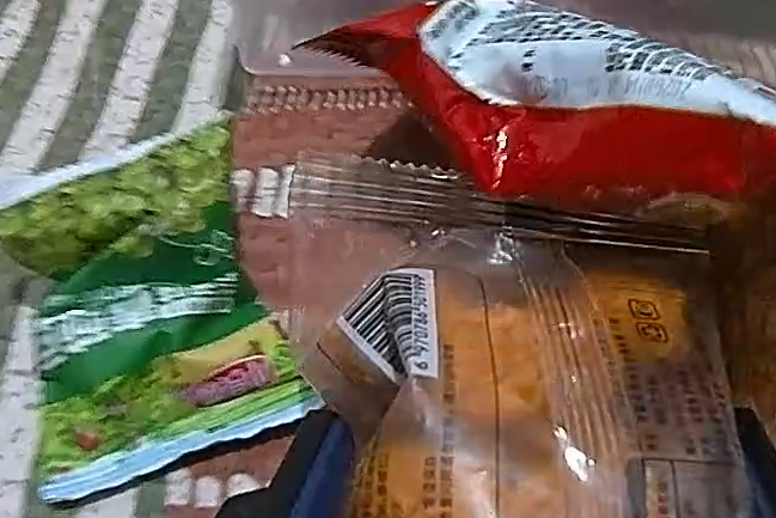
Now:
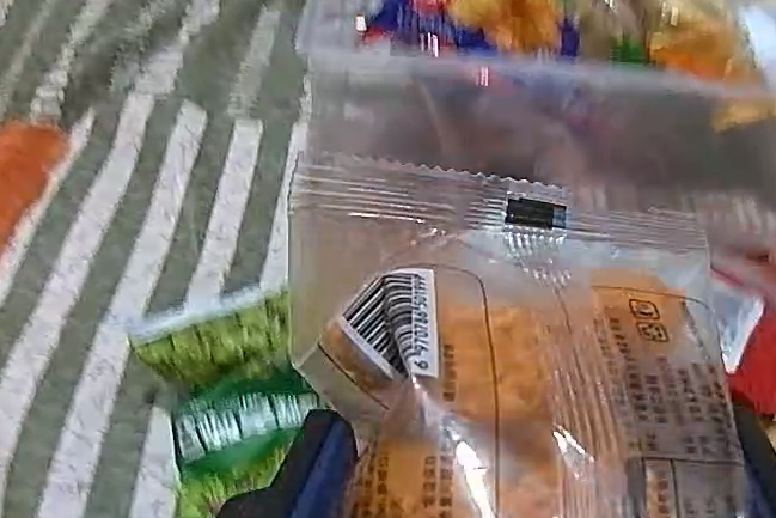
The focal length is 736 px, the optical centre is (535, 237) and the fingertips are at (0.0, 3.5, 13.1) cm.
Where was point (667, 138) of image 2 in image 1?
out of view
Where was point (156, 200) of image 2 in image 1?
[54, 55]
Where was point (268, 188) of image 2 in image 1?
[189, 34]
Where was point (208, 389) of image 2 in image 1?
[74, 273]
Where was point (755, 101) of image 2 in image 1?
out of view
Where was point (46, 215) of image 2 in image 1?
out of view
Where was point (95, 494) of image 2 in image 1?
out of view
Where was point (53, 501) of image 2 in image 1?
out of view
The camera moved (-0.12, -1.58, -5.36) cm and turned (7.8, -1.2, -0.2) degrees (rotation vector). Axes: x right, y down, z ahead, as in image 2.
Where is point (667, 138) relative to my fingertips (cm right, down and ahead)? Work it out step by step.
Match in image 1: out of view, so can't triangulate
Depth: about 23.6 cm
Right of the camera = (x - centre x) * depth / focal length = (667 - 535) * 23.6 / 736 = 4.2 cm
Down from the camera = (y - centre y) * depth / focal length = (138 - 237) * 23.6 / 736 = -3.2 cm
From the fingertips = (right, down, depth) - fingertips = (4.2, -3.2, 23.6) - (0.0, 3.5, 13.1) = (4.2, -6.7, 10.5) cm
Is that point where the fingertips would close? no
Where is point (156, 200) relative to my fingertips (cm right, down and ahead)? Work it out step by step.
Match in image 1: (54, 55)
Lens distortion: too large to triangulate
Depth: about 24.0 cm
Right of the camera: about -13.7 cm
Down from the camera: about -1.3 cm
From the fingertips = (right, down, depth) - fingertips = (-13.7, -1.3, 24.0) - (0.0, 3.5, 13.1) = (-13.7, -4.8, 10.9) cm
Is that point where the fingertips would close? no
